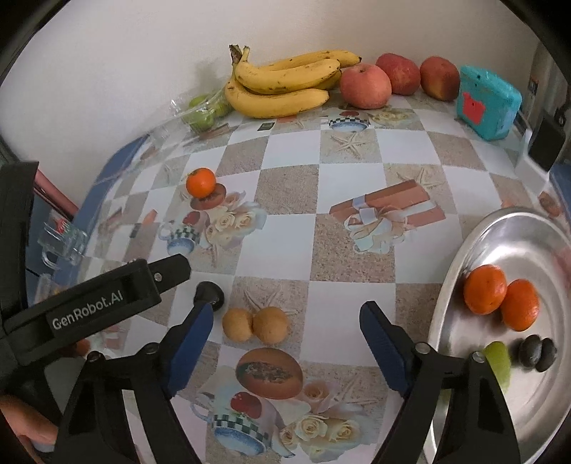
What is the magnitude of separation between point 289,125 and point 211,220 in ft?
0.536

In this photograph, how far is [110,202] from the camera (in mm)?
342

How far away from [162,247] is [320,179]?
0.650 feet

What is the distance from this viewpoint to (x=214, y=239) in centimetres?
21.6

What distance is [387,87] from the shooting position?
0.206 m

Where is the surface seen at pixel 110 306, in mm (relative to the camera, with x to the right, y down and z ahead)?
(-74, 26, 69)

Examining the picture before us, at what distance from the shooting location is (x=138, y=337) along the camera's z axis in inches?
7.44

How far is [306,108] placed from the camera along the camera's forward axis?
26.1cm

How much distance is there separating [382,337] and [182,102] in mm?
545

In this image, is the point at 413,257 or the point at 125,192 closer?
the point at 413,257

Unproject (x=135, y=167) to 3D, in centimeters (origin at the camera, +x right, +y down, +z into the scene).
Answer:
(-32.8, -17.1, 37.7)

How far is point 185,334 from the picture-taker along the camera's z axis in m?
0.077

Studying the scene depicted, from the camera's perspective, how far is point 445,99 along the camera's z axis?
0.216m

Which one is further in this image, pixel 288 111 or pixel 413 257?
pixel 288 111

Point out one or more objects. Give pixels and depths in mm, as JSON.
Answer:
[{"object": "tray", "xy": [463, 251], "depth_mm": 110}]

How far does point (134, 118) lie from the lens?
43.4 cm

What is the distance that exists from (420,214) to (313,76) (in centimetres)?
22.8

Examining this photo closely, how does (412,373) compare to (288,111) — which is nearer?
(412,373)
